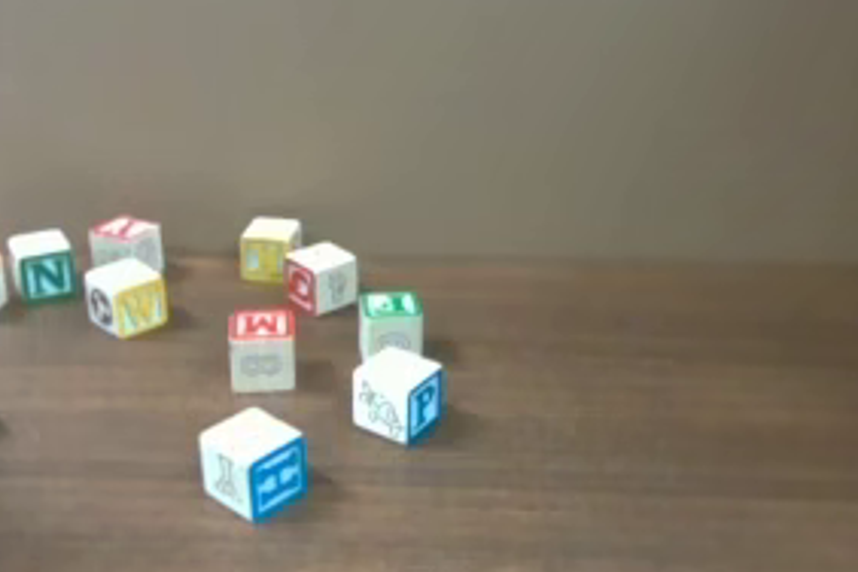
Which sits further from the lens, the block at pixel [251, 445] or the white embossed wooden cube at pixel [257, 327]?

white embossed wooden cube

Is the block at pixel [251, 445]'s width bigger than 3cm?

Yes.

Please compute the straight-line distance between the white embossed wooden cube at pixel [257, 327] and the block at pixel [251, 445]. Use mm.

102

